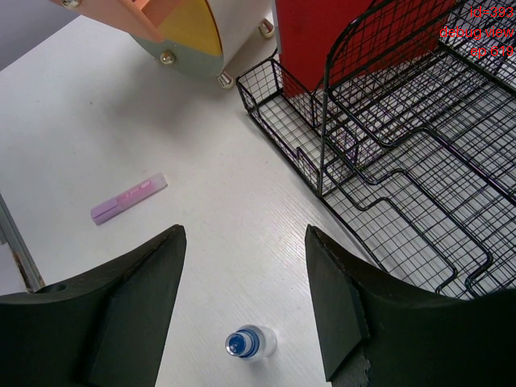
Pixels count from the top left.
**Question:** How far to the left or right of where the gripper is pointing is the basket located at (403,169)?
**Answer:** right by 19.0 cm

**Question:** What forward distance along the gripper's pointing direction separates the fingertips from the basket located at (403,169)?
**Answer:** 20.1 cm

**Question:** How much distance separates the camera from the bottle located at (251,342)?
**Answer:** 25.7 cm

